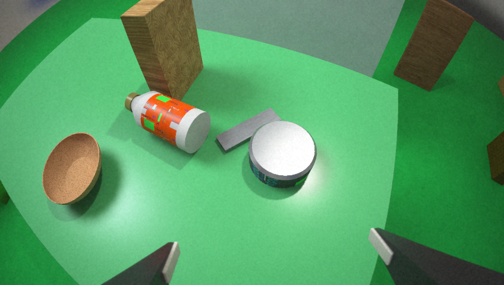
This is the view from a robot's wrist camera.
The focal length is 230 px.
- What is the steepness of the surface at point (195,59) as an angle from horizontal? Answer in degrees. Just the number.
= 90
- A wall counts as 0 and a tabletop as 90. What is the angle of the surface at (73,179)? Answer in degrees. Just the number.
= 90
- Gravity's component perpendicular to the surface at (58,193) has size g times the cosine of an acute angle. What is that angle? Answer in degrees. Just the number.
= 43
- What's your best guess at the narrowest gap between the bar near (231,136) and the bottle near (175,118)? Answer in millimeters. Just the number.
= 13
